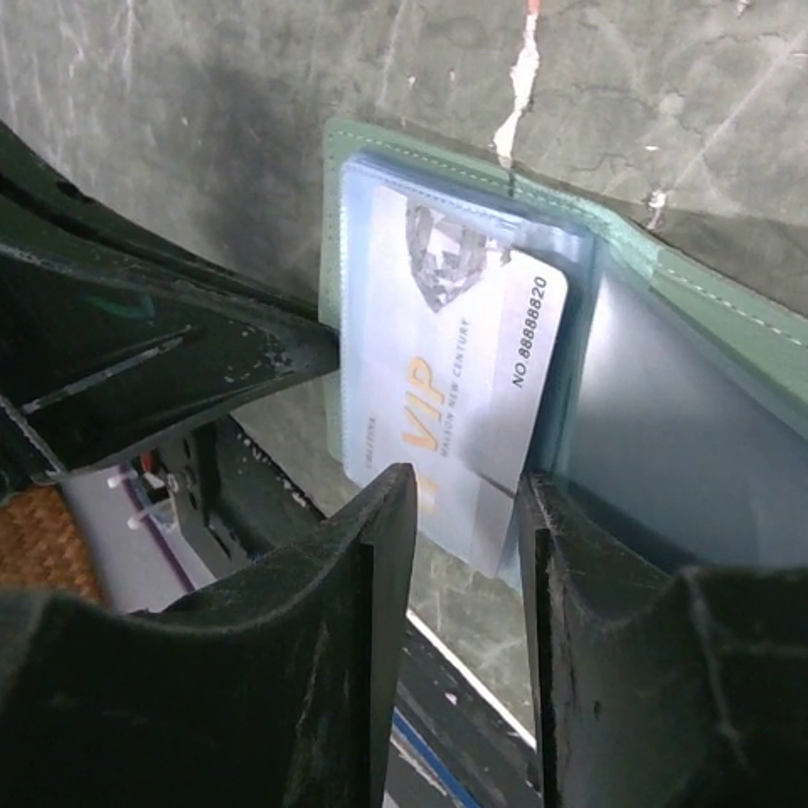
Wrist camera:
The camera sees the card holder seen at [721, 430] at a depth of 4.6 inches.
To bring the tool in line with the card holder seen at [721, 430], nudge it right.
